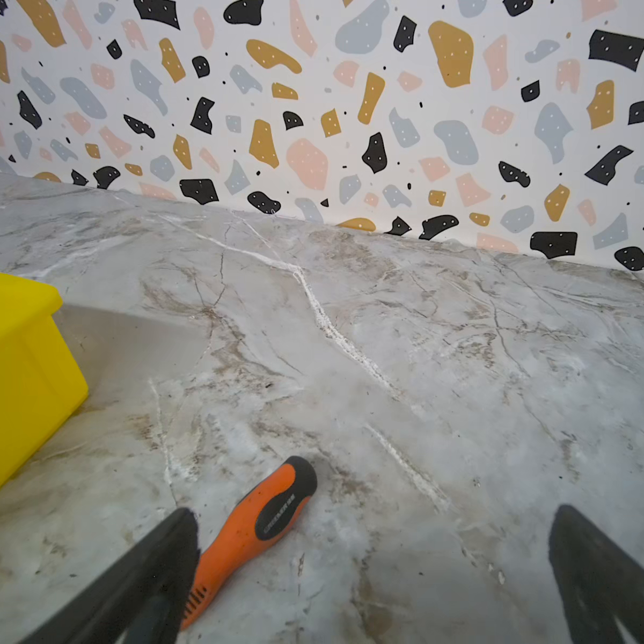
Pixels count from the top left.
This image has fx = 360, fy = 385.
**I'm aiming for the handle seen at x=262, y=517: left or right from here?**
left

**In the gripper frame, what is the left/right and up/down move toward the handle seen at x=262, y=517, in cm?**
left by 5.4 centimetres, down by 6.5 centimetres

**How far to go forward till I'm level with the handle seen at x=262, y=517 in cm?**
5.0 centimetres

